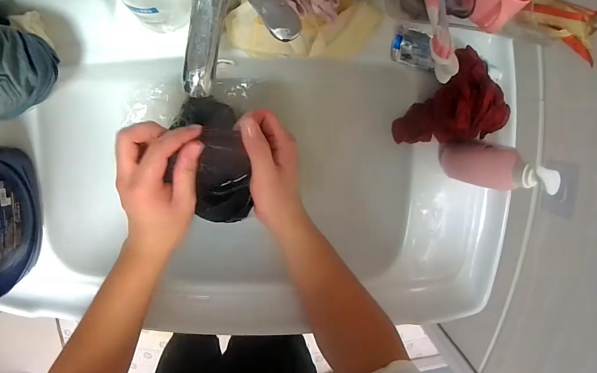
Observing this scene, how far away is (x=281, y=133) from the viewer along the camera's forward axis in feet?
1.222

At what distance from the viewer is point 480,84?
377mm

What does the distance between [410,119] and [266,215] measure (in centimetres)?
22.0

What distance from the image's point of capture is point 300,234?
39.3 centimetres

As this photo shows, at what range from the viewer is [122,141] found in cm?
30.4

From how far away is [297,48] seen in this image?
1.227ft

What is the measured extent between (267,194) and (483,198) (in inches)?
12.68

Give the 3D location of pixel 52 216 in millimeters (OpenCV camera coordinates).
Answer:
(-327, 48, 403)

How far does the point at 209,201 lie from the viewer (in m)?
0.410

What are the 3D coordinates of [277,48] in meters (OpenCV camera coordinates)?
(-0.017, -0.146, 0.366)

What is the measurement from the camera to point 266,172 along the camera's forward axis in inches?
13.80

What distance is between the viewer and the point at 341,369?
1.342ft

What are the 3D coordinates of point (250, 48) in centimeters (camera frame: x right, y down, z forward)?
(-4.6, -14.6, 36.0)

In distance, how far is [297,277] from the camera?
411 millimetres

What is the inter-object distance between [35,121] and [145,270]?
0.834ft
